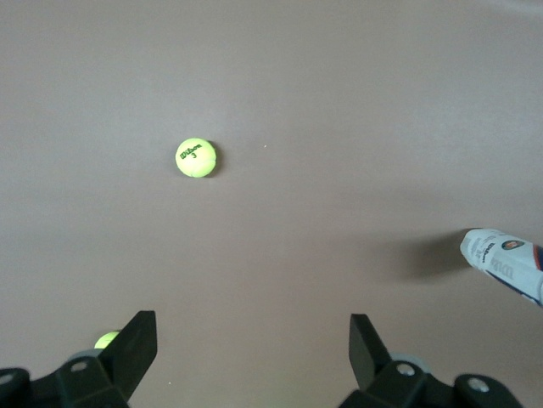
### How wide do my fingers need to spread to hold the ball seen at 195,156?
~6.8 centimeters

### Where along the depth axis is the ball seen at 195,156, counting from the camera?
~55.7 centimeters

